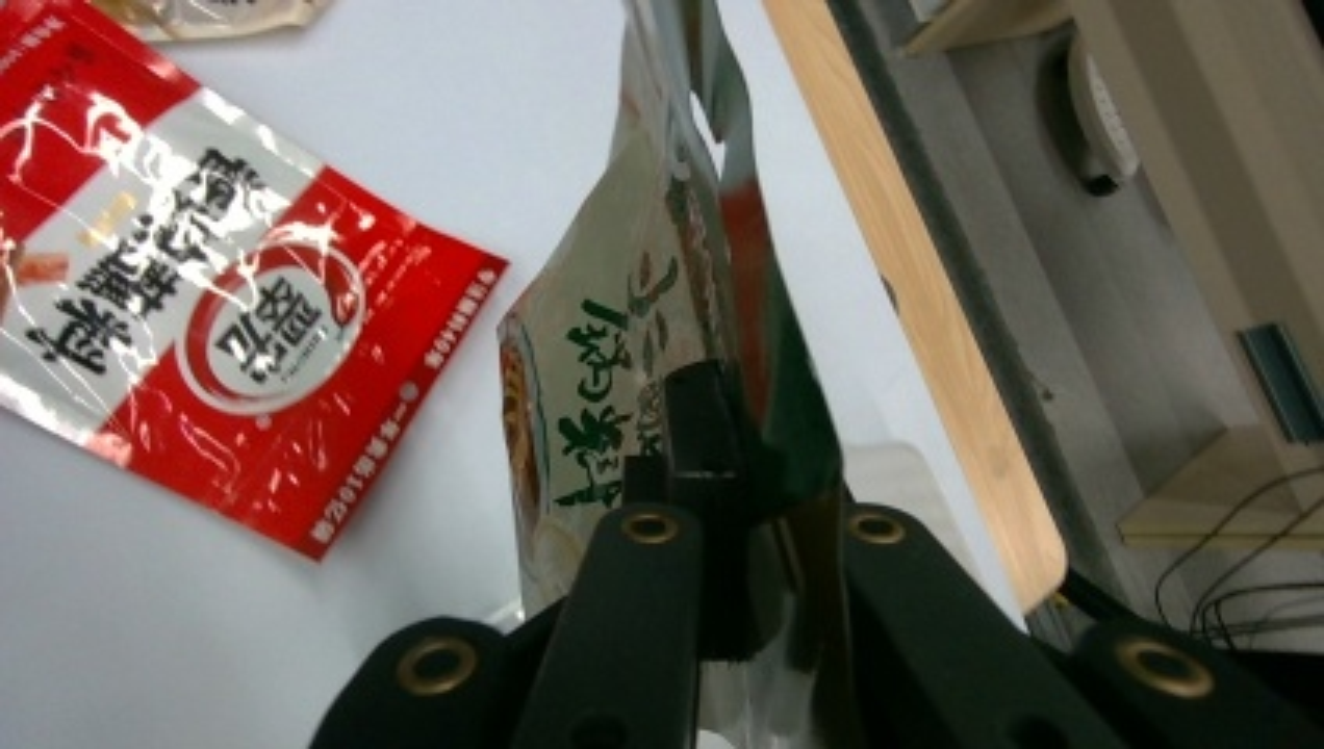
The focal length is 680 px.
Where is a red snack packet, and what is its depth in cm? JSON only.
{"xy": [235, 298], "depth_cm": 29.2}
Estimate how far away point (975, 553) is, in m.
0.450
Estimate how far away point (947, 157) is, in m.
1.467
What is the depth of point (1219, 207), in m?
1.126
